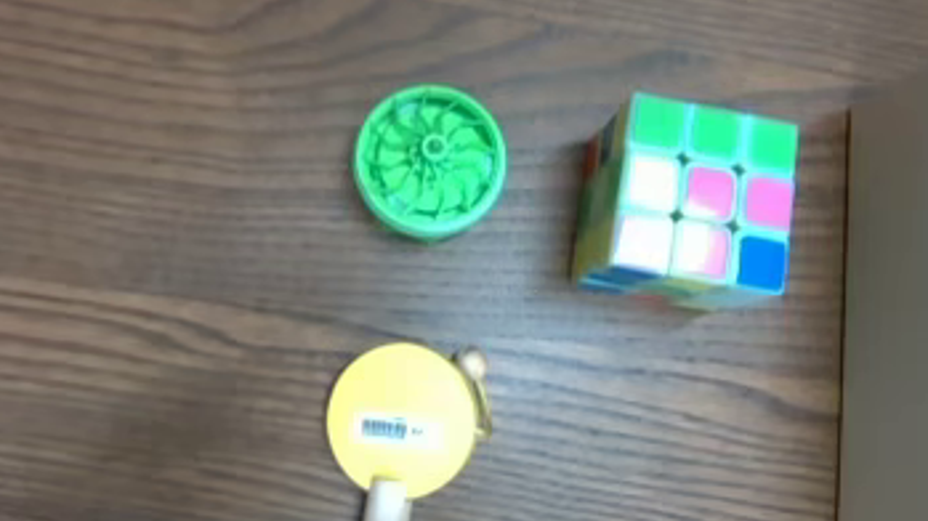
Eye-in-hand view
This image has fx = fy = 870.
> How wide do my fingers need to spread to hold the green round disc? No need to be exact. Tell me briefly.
Something like 0.05 m.
